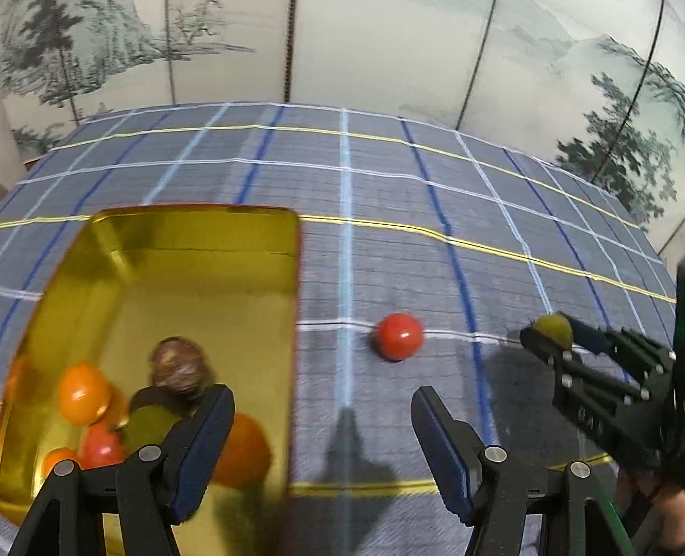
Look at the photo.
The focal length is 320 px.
Between point column 247, row 169 and point column 562, row 443, the lens is nearest to point column 562, row 443.
Point column 129, row 494 sits 4.7 centimetres from the camera.
From the viewpoint of this photo, point column 343, row 183 is 34.0 centimetres away.
